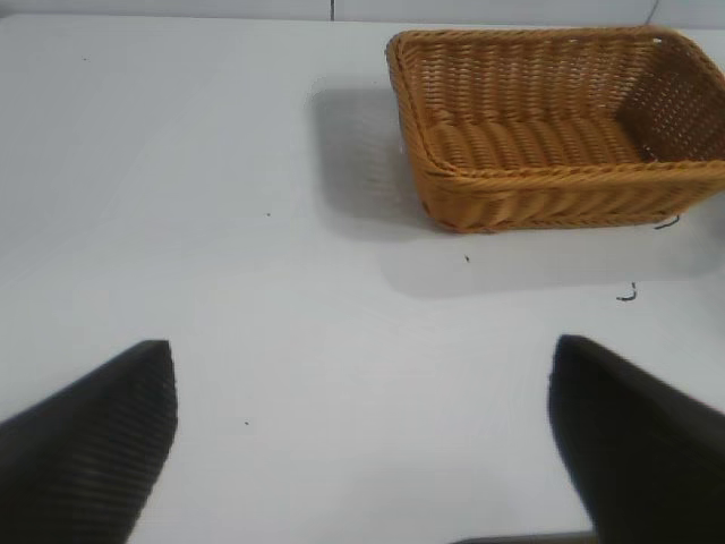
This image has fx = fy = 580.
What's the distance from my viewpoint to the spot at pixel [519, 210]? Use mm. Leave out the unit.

442

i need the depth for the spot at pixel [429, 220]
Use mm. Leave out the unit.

482

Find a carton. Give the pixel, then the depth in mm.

not visible

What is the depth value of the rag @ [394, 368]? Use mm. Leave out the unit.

rag not found

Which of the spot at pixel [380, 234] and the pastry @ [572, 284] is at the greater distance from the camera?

not in this picture

